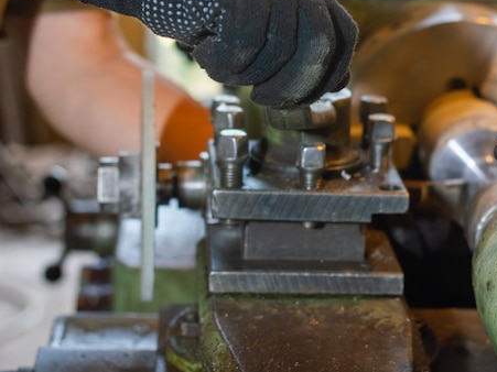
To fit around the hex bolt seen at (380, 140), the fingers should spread 1.7 cm.
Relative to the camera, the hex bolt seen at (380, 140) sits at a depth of 106.4 cm.
